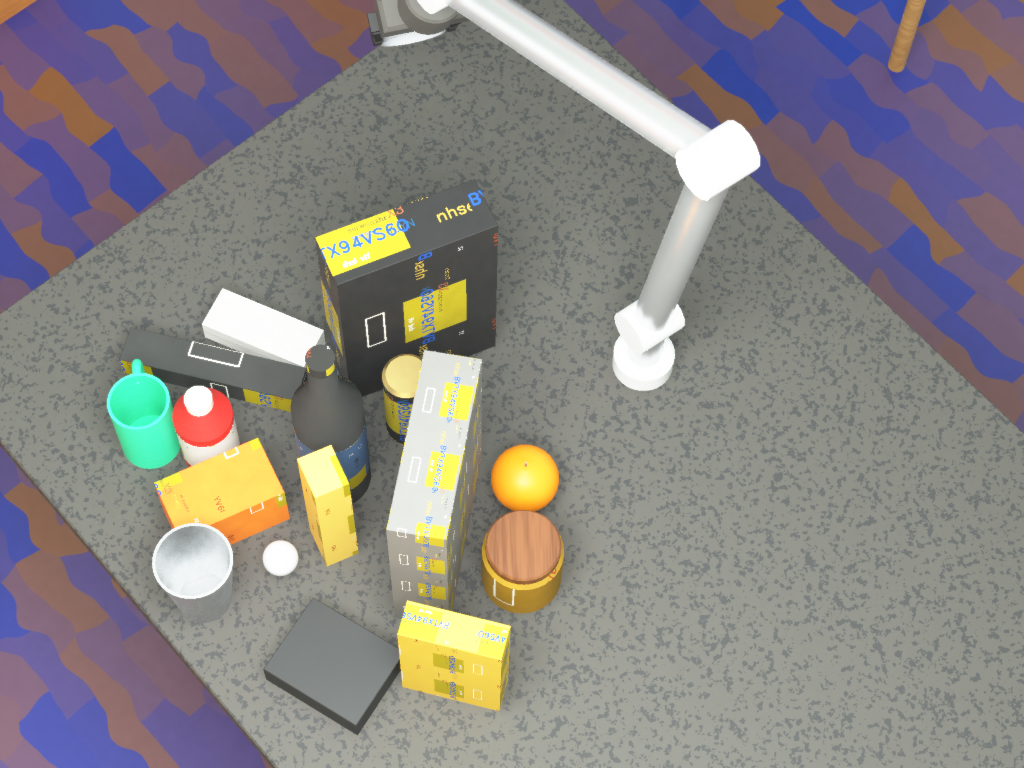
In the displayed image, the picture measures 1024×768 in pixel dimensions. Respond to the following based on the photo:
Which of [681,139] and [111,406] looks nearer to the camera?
[681,139]

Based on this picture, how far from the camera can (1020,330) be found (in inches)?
132.70

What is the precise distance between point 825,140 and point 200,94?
1.029 m

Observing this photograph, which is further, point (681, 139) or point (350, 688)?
point (350, 688)

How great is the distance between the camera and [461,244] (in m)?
2.228

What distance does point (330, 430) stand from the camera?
2.215m

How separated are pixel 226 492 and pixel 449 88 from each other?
2.032 ft

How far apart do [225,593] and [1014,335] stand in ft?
5.166

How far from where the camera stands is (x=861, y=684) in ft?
7.589

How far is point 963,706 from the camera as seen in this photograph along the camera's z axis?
7.560 ft

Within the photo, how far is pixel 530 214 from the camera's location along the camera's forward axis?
8.386 ft

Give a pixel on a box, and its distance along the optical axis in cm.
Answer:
(411, 283), 225.7 cm

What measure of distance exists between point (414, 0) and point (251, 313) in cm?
41.1

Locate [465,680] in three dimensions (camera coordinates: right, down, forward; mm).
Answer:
(-48, 307, 2225)

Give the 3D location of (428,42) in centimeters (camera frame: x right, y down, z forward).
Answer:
(-10.3, -42.3, 265.9)

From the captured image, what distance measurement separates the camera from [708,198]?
1974 mm

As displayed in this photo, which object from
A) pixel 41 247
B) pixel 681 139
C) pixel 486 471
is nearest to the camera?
pixel 681 139

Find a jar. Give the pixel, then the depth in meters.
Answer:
[522, 561], 2.260 meters

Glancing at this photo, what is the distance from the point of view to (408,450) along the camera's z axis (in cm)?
213.5
